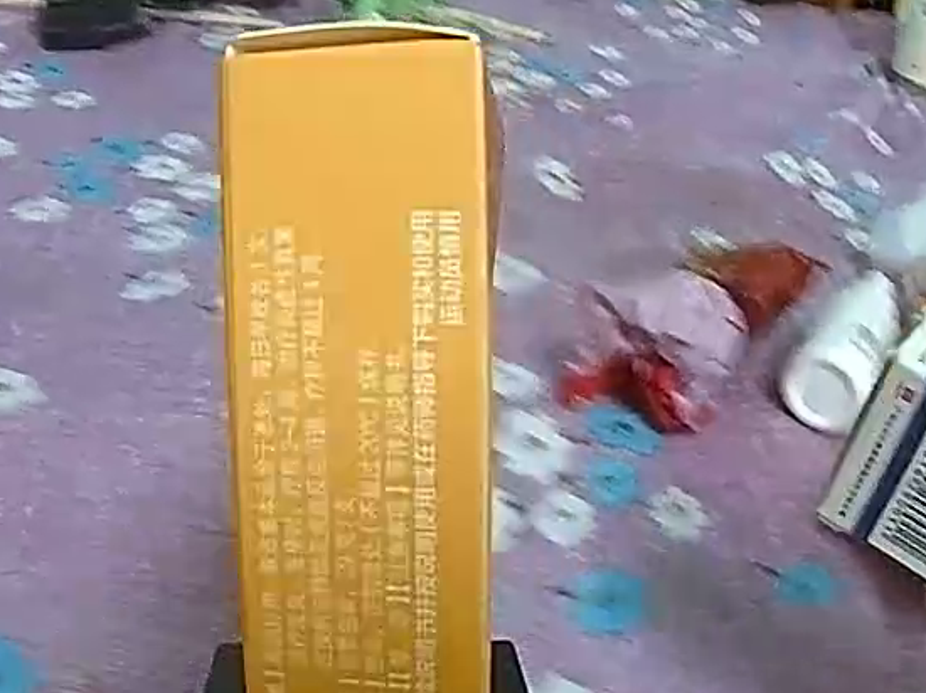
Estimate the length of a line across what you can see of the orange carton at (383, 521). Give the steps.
Physical span: about 2.3 cm
Edge pixels: (236, 521), (489, 521)
Span in pixels = 489 - 236 = 253 px
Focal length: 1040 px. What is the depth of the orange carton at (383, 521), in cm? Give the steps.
Distance from the camera = focal length * physical span / span in pixels = 1040 * 2.3 / 253 = 9.5 cm
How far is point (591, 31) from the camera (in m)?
0.68
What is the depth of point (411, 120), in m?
0.09
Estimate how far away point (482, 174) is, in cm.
8.6
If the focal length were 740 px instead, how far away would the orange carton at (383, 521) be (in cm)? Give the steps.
Distance from the camera = focal length * physical span / span in pixels = 740 * 2.3 / 253 = 6.7 cm
